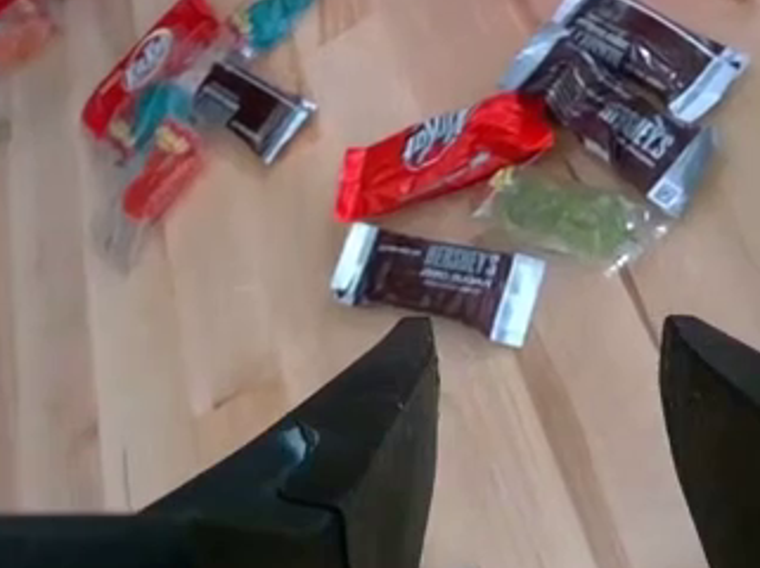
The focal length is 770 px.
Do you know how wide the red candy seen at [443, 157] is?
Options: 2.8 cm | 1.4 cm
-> 2.8 cm
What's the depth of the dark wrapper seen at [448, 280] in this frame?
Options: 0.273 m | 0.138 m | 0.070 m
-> 0.273 m
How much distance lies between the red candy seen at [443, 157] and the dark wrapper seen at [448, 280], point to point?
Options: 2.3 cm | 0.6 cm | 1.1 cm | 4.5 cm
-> 4.5 cm
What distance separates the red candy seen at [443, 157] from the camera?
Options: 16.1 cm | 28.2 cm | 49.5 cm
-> 28.2 cm
